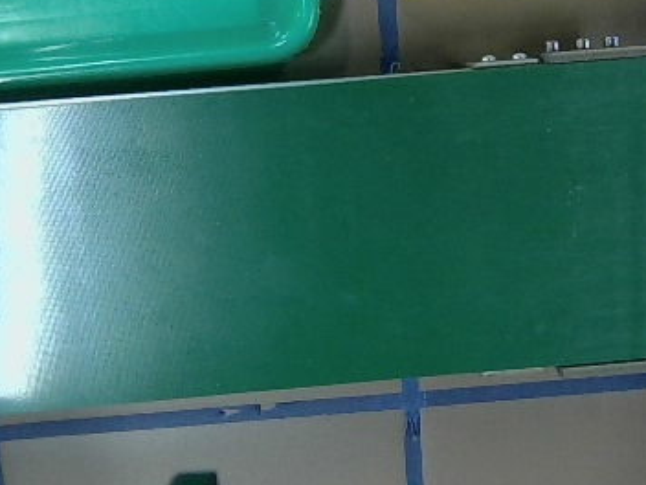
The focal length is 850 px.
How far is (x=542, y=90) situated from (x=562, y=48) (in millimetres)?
77

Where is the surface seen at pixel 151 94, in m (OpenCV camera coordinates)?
(-0.079, -0.068, 0.399)

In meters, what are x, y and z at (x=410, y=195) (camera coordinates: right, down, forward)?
(0.041, -0.022, 0.403)

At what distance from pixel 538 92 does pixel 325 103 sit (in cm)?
9.9

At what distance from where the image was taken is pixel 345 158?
400 mm

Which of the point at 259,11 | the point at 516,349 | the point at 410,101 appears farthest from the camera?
the point at 259,11

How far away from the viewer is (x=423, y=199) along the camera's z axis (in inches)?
15.85

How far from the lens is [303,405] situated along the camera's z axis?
0.507 metres

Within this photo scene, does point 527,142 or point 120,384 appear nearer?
point 527,142

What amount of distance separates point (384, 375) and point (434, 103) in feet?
0.445

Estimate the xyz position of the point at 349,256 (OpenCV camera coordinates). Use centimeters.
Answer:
(1.3, 0.7, 41.2)

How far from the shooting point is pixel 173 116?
400 millimetres

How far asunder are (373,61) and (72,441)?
279 millimetres

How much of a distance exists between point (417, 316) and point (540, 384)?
12.4cm

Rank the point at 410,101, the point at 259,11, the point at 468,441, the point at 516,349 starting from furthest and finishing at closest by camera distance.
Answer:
1. the point at 468,441
2. the point at 259,11
3. the point at 516,349
4. the point at 410,101

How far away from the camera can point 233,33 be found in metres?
0.451

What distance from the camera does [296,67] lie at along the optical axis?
46.0 centimetres

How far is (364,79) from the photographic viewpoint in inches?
15.38

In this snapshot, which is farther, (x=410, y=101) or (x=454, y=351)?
(x=454, y=351)

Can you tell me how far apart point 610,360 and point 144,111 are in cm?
25.5

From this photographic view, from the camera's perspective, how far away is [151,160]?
406 mm

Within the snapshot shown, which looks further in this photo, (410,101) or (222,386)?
(222,386)

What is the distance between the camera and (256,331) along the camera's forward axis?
423 mm
